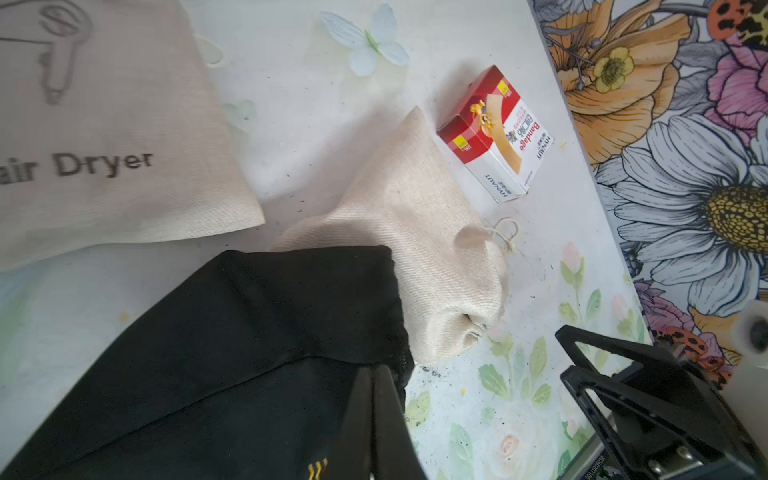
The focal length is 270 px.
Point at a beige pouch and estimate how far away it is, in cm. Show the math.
Pixel: (403, 207)
Edges: (351, 185), (485, 326)
Apparent size = √((485 - 351)² + (326 - 185)²) = 195 px
True size ≈ 17.3 cm
Depth = focal length · true size / apparent size = 270 · 17.3 / 195 = 24.0 cm
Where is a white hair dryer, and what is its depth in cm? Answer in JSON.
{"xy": [62, 31], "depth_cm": 16.8}
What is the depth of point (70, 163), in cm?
16.4
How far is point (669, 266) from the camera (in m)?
0.496
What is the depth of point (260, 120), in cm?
28.2
